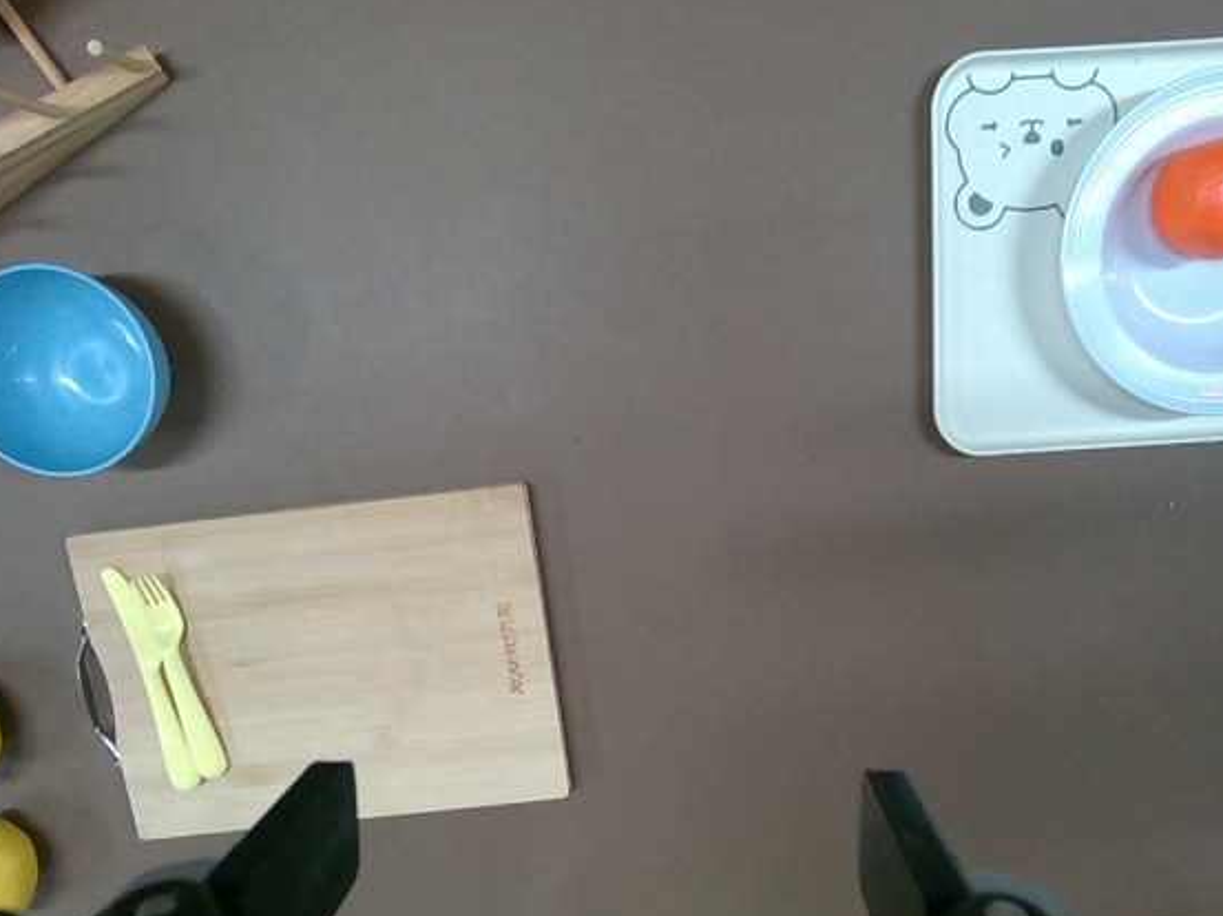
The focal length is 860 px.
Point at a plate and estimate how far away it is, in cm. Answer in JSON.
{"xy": [1221, 326], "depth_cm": 59.2}
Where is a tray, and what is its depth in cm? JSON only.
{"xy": [991, 386], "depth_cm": 59.7}
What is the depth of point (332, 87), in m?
0.560
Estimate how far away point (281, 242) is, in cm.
57.7
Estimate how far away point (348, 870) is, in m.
0.149
